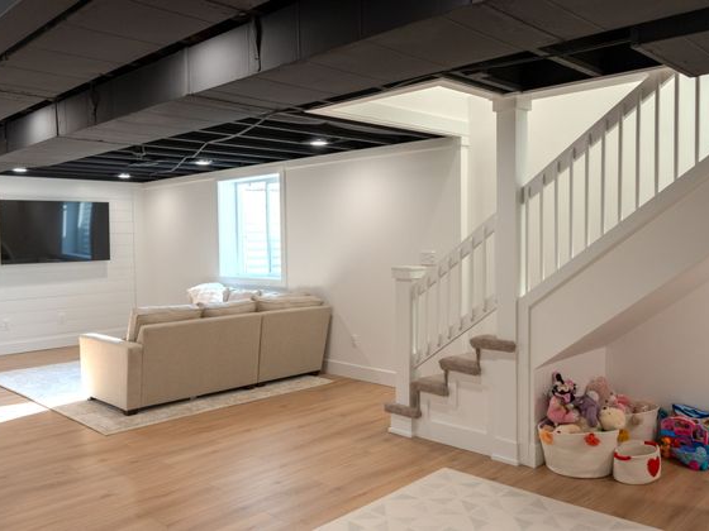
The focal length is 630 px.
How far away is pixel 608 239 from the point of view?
11.6ft

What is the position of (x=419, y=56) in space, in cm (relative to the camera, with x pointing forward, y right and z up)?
(223, 23, 74)

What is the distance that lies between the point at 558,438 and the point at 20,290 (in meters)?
7.17

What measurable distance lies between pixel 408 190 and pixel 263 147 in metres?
1.45

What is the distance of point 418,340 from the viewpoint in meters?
4.63

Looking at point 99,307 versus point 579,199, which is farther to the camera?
point 99,307

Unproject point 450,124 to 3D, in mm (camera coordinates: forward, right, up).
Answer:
(5389, 817, 1208)

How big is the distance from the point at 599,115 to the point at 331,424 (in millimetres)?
3231

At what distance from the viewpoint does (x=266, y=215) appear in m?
7.75

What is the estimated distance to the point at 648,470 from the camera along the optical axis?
12.0ft

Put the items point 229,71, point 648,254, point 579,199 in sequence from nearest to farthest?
1. point 229,71
2. point 648,254
3. point 579,199

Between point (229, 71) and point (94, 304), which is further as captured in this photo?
point (94, 304)

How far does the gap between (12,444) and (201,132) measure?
279 centimetres

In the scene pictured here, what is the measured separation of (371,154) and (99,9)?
4356mm

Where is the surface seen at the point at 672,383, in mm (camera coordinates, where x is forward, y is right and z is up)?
(4313, 2168, -806)

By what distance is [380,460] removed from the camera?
13.4 ft

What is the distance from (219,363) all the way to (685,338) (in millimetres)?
3723

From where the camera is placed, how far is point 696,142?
3.17 m

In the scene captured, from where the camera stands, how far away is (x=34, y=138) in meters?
4.17

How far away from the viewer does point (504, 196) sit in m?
4.04

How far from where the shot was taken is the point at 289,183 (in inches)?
278

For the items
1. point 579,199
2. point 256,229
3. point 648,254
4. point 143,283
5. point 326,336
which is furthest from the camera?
point 143,283

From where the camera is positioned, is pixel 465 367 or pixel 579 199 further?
pixel 579 199
